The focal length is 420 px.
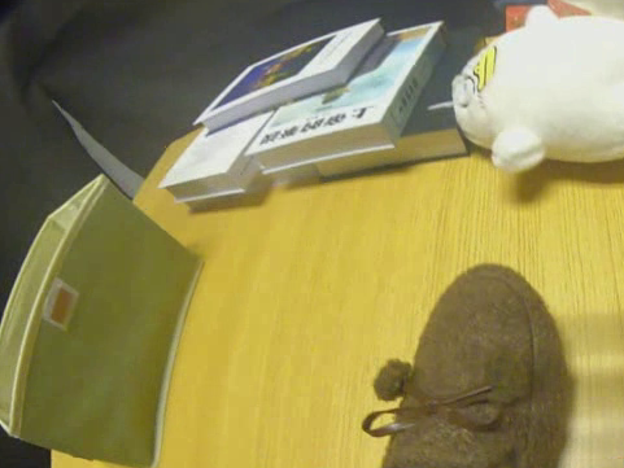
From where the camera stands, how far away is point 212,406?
1.184ft

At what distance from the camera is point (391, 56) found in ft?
1.422

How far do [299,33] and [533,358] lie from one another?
0.712m

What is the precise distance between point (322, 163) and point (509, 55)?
0.210 m

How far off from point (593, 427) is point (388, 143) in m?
0.296

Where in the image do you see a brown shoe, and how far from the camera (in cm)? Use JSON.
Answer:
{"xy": [480, 420], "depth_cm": 14.2}

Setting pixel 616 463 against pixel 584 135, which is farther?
pixel 584 135

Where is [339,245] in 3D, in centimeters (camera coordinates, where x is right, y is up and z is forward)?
(2.4, -1.2, 37.5)

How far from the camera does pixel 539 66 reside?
0.243m

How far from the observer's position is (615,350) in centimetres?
18.2

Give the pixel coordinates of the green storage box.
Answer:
(97, 329)

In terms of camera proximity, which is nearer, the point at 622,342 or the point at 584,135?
the point at 622,342

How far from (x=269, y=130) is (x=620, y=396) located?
0.423 m

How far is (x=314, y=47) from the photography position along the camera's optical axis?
51.7cm

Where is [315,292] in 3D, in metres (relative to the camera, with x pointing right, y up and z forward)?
(0.003, -0.055, 0.358)

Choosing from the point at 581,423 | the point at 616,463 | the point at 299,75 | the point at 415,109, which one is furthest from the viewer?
the point at 299,75

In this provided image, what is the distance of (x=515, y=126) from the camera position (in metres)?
0.262

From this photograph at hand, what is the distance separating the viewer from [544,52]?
0.794 ft

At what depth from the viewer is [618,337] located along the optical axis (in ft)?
0.607
